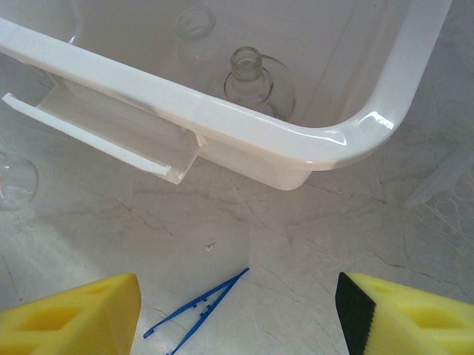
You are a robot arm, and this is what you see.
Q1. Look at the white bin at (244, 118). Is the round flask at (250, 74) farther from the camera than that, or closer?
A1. farther

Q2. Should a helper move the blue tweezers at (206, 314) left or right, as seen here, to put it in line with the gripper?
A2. right

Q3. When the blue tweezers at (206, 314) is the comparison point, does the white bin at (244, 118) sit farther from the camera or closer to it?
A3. closer

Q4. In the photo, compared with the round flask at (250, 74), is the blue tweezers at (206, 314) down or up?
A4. down

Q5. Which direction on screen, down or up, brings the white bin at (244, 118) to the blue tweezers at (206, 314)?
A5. down

